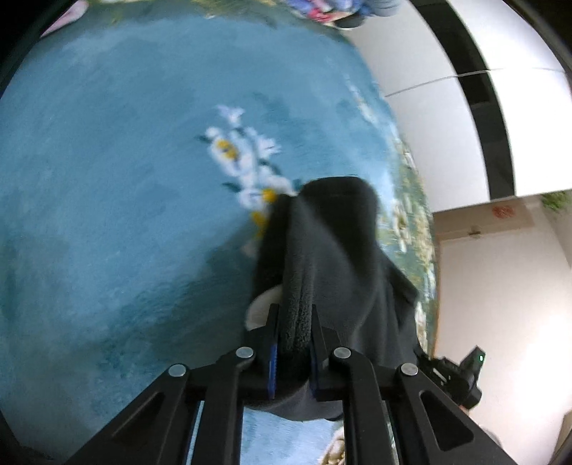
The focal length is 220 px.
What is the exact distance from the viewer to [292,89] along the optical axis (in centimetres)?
29.1

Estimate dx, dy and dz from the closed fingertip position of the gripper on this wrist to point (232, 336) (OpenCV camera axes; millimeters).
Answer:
(-47, 40, 37)

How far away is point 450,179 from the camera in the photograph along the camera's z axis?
1.185 metres

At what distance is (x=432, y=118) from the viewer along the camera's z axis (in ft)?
3.209

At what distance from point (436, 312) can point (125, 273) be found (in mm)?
1224

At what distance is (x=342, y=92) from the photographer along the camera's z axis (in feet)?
1.493

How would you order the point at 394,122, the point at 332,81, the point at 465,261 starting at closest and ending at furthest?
the point at 332,81 < the point at 394,122 < the point at 465,261

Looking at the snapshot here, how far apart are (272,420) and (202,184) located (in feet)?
0.839

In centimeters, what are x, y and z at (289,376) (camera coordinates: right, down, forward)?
(0.0, 6.2, 9.1)

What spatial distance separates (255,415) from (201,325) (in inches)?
4.78

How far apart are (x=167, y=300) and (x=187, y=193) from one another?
3.36 inches

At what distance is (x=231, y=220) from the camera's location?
0.617ft

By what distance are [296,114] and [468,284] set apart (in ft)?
6.879

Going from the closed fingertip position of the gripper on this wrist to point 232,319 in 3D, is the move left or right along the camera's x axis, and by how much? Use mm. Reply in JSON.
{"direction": "left", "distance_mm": 48}

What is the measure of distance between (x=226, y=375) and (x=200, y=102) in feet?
0.752

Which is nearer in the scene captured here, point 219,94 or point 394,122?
point 219,94

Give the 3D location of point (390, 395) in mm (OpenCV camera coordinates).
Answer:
(36, 53, 59)

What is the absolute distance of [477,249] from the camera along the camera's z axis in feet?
5.161

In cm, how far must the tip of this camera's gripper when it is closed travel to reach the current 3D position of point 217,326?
7.1

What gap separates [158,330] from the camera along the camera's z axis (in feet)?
0.416

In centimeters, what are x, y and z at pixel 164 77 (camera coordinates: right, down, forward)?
(-12.3, -16.7, 14.0)

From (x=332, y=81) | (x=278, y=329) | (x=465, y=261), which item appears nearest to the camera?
(x=278, y=329)

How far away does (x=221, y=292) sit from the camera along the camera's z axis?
170 mm

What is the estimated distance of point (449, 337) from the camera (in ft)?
4.518

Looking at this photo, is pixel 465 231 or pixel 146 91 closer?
pixel 146 91

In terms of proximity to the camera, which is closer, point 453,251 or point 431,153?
point 431,153

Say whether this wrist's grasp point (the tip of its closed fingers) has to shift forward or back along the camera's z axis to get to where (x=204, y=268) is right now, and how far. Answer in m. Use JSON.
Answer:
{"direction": "forward", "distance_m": 0.032}
